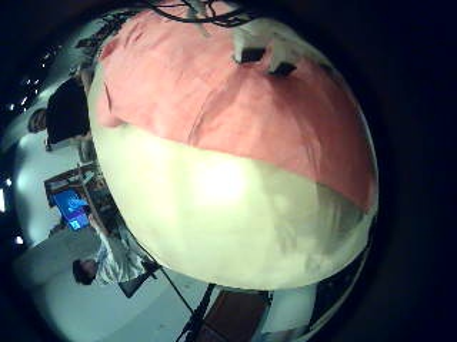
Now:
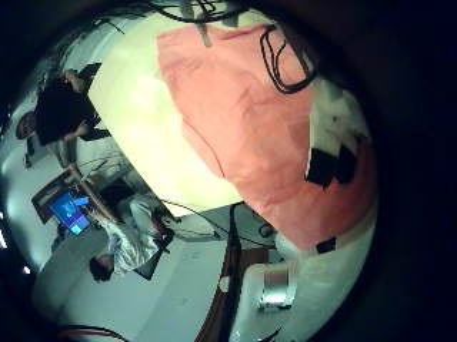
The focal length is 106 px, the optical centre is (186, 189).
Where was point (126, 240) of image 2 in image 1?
[111, 254]
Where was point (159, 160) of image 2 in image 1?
[124, 192]
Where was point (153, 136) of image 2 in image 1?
[116, 158]
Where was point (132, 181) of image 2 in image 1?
hidden
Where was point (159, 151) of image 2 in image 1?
[122, 181]
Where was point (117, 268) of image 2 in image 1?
[99, 277]
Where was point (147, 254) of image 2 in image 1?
[133, 273]
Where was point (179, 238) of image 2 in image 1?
hidden
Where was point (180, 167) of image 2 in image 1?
[144, 212]
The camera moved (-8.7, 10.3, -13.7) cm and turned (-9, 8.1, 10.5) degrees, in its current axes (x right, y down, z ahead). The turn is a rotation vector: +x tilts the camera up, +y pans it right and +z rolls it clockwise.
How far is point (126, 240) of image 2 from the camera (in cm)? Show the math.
Same point in image 1: (111, 254)
Lens distortion: too large to triangulate
Estimated depth ≈ 82.5 cm
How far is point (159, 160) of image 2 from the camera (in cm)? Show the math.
Same point in image 1: (124, 192)
Lens distortion: too large to triangulate
Estimated depth ≈ 34.7 cm
